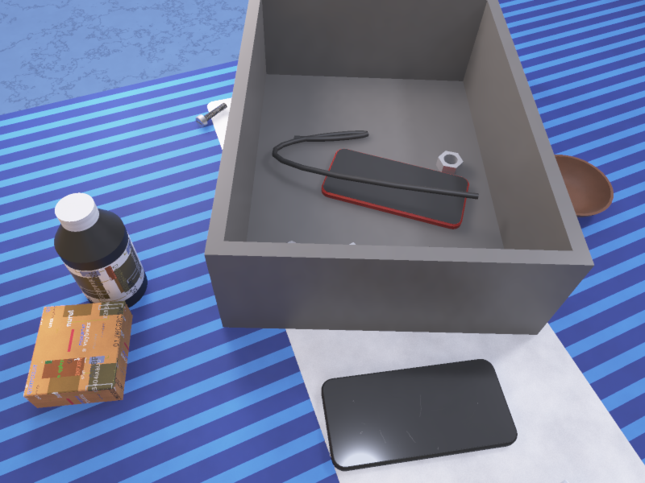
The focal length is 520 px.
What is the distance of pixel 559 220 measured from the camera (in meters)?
0.431

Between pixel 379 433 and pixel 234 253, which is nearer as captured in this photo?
pixel 234 253

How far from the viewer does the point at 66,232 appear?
421 millimetres

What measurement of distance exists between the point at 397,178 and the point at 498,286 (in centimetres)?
21.2

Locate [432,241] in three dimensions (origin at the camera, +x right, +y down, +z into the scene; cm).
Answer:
(11.8, 0.0, 55.6)

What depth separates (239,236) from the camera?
49.4cm

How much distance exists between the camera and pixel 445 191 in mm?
550

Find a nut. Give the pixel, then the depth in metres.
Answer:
(451, 159), 0.623 metres

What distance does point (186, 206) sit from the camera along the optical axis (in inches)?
22.74

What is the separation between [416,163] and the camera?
626 millimetres

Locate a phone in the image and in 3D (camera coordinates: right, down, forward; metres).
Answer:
[415, 414], at (0.079, 0.146, 0.440)

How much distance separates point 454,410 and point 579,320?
0.168m

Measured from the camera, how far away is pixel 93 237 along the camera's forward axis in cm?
42.5

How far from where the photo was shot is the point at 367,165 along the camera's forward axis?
1.998 feet

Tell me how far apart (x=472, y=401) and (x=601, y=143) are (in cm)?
40.9

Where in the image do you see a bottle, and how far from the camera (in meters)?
(98,251), 0.429 meters

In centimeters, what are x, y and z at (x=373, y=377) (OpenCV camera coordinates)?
(4.5, 12.0, 45.8)

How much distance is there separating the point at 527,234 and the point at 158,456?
15.04 inches

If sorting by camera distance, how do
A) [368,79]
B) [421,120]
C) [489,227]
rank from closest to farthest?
[489,227], [421,120], [368,79]

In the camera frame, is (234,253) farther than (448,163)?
No
